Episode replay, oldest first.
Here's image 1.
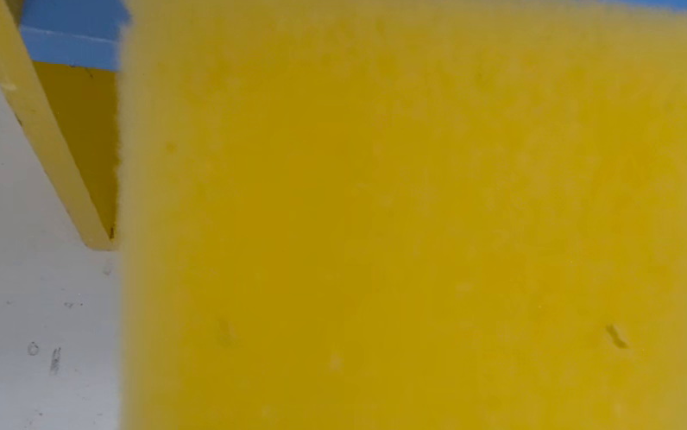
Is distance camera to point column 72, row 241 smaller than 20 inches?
yep
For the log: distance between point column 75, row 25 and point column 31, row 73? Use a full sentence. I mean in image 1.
As the crow flies, point column 75, row 25 to point column 31, row 73 is 0.9 inches.
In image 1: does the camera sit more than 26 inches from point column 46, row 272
nope
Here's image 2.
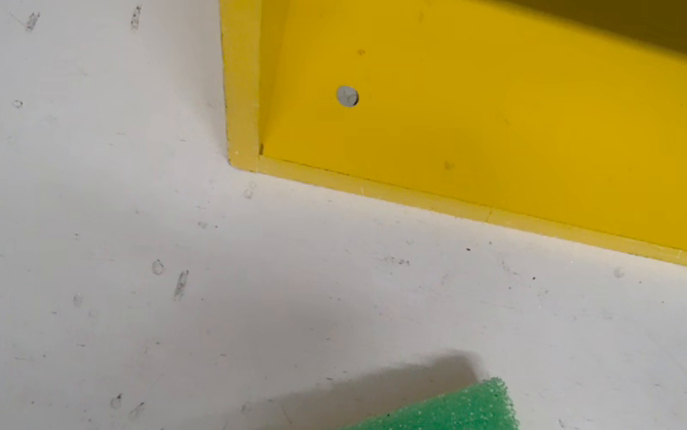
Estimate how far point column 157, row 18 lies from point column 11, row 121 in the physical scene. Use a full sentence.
From point column 11, row 121 to point column 157, row 18 it is 2.9 inches.
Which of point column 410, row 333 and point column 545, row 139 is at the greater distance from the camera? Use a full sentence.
In this photo, of point column 410, row 333 and point column 545, row 139, the more distant one is point column 545, row 139.
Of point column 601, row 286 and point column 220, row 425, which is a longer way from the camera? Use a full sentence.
Of point column 601, row 286 and point column 220, row 425, the one farther from the camera is point column 601, row 286.
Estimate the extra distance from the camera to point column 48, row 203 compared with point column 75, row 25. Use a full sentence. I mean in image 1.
From the camera, point column 48, row 203 is more distant than point column 75, row 25 by 4.9 inches.
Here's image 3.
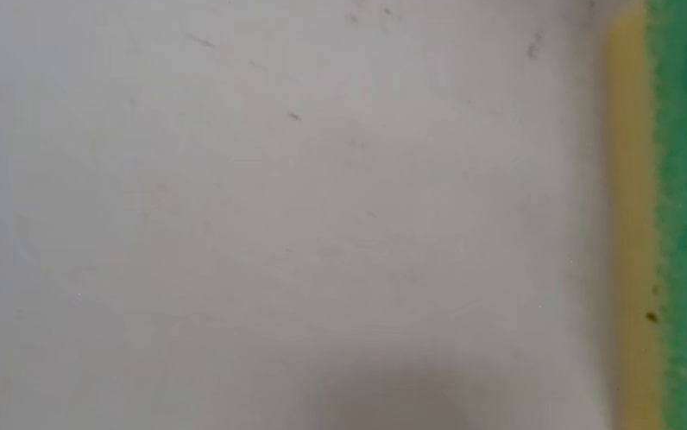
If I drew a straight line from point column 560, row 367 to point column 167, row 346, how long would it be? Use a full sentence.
Point column 560, row 367 and point column 167, row 346 are 2.6 inches apart.
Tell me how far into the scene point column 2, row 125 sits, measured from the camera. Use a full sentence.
Along the camera's viewing axis, point column 2, row 125 is 3.9 inches out.
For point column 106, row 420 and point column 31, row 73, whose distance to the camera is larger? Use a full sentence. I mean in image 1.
Of the two, point column 106, row 420 and point column 31, row 73, the farther is point column 106, row 420.
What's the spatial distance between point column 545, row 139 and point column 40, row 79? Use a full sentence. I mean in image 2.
The distance separating point column 545, row 139 and point column 40, row 79 is roughly 8.4 inches.
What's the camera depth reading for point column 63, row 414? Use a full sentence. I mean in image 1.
From the lens, point column 63, row 414 is about 10.2 inches away.
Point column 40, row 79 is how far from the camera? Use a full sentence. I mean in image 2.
The range from the camera to point column 40, row 79 is 10.0 inches.
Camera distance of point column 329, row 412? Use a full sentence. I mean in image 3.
The camera is separated from point column 329, row 412 by 3.7 inches.
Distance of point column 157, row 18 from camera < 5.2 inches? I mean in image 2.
nope
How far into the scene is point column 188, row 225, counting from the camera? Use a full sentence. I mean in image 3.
Point column 188, row 225 sits 3.8 inches from the camera.
